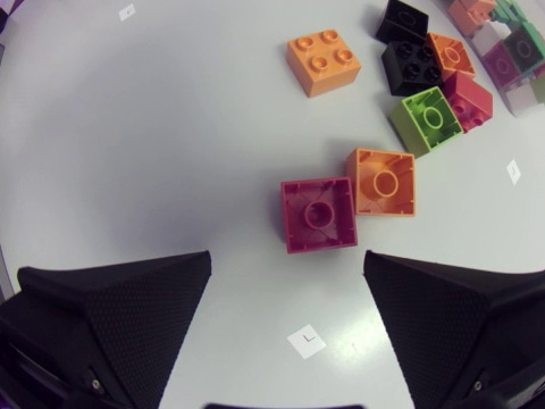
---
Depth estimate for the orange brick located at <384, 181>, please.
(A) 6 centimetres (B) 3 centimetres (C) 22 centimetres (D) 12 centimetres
D
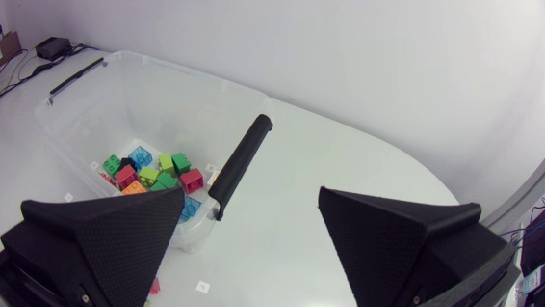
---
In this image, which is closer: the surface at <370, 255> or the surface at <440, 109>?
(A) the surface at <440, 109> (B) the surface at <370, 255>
B
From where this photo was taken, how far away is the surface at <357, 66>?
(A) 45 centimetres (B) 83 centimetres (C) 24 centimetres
A
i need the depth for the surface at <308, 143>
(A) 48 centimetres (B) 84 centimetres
A
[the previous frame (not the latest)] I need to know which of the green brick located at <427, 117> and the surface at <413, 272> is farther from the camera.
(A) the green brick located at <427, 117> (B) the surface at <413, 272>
A
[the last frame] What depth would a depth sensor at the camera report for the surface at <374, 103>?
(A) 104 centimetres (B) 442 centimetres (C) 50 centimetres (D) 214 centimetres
C
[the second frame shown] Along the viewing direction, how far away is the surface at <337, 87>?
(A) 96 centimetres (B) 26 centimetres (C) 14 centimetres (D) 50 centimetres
D
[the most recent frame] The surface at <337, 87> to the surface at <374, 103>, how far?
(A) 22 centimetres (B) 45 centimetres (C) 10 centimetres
C
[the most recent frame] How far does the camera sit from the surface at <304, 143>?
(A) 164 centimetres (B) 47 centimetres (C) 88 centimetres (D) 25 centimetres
B
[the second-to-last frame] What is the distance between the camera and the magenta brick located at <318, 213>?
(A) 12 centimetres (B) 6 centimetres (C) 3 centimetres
A
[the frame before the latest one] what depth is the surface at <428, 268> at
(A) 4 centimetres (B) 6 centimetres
B
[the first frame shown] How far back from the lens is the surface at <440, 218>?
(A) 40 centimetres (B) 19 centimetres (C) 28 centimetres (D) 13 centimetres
D
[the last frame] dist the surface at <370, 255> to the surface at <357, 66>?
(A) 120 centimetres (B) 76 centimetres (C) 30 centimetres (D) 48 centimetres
D
